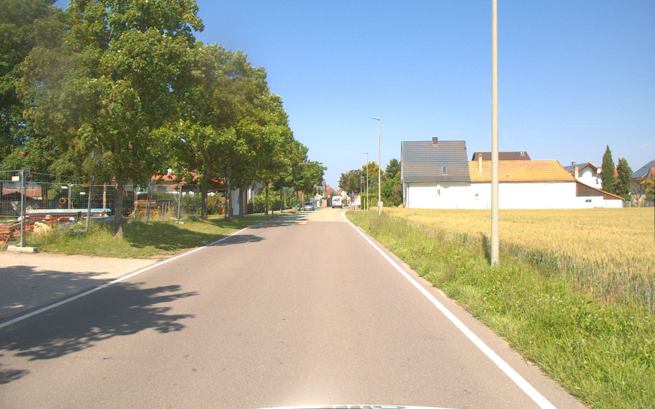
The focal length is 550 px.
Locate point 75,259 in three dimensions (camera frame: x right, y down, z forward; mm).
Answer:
(-6298, 1362, 13457)

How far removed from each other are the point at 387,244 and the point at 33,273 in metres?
10.9

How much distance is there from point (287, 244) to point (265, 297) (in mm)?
10125

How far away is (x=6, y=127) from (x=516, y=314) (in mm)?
42673

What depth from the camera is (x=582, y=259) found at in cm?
935

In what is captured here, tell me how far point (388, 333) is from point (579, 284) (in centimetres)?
342

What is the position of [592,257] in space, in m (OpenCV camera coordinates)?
(4.36, 0.91, 9.24)

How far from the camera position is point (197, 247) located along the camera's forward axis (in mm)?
19443

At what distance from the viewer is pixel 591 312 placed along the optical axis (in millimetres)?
6036

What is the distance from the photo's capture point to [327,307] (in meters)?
7.93

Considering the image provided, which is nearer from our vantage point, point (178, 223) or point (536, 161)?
point (178, 223)

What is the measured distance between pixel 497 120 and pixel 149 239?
43.2 ft

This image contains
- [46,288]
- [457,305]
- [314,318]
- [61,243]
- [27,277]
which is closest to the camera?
[314,318]

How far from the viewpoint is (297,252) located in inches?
640

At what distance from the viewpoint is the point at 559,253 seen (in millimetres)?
10328

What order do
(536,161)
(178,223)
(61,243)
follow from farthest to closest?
(536,161) > (178,223) > (61,243)

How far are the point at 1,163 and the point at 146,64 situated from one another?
29491 millimetres

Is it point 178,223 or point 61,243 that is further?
point 178,223

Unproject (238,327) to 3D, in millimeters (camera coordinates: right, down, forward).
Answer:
(-1149, 1468, 6699)

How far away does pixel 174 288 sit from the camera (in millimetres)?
9723

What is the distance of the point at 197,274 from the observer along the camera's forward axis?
1139 centimetres

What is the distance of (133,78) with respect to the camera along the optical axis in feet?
55.0

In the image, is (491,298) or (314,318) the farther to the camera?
(491,298)
